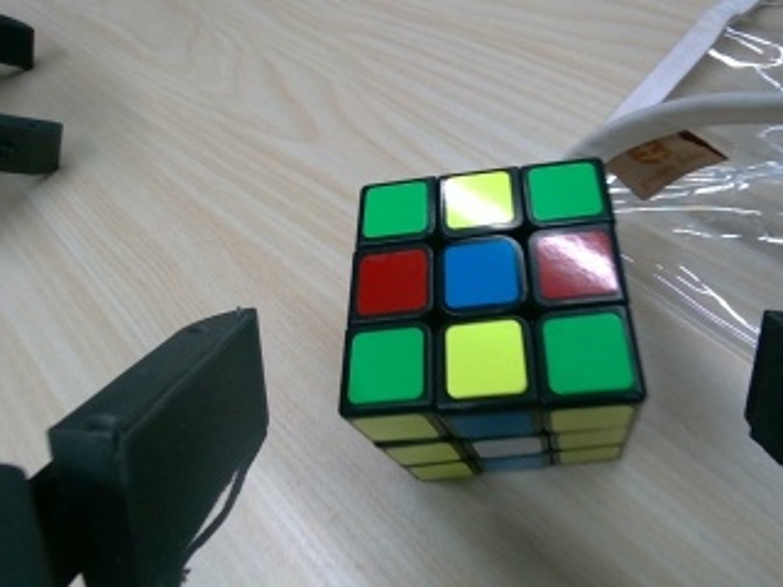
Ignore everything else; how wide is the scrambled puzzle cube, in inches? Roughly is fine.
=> Something like 2 inches.
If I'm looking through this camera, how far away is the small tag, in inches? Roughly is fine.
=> It's 6 inches away.
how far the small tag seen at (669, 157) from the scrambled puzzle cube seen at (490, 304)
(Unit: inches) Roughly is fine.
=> They're about 3 inches apart.
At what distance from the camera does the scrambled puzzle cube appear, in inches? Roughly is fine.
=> It's roughly 4 inches from the lens.
